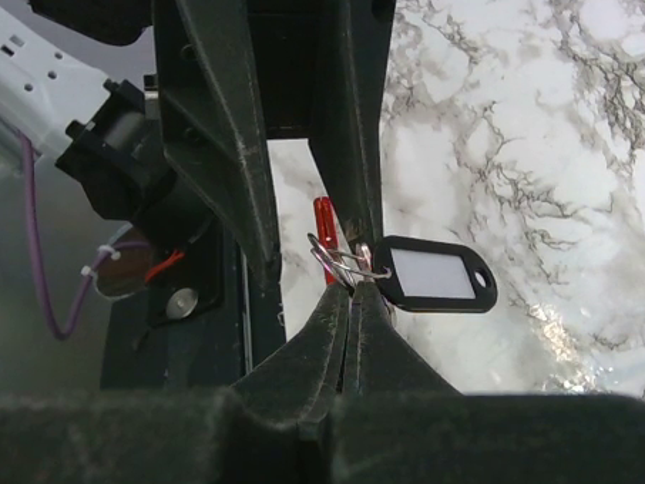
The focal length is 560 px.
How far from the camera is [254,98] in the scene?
0.155m

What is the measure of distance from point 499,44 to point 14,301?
0.547 metres

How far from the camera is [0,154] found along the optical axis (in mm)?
754

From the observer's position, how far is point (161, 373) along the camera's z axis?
452mm

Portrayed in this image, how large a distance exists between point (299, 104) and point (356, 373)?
143mm

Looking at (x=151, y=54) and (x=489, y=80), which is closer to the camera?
(x=489, y=80)

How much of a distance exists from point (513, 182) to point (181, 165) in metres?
0.299

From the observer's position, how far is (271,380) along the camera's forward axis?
86mm

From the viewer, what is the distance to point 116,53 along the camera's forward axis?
0.713m

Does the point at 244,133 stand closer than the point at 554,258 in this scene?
Yes

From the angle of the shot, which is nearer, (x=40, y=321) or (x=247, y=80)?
(x=247, y=80)

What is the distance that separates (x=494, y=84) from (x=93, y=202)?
35.9 centimetres

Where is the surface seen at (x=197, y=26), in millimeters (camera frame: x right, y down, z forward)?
(-33, -57, 149)

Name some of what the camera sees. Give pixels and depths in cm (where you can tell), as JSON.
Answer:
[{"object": "dark-framed tag", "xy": [437, 278], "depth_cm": 15.4}, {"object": "keyring", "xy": [346, 259]}, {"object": "red key", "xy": [326, 224]}]

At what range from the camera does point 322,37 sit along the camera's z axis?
0.612 feet

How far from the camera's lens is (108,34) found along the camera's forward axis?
293mm

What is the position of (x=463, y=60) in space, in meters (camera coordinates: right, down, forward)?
(0.139, -0.179, 0.533)

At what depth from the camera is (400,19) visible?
624 millimetres
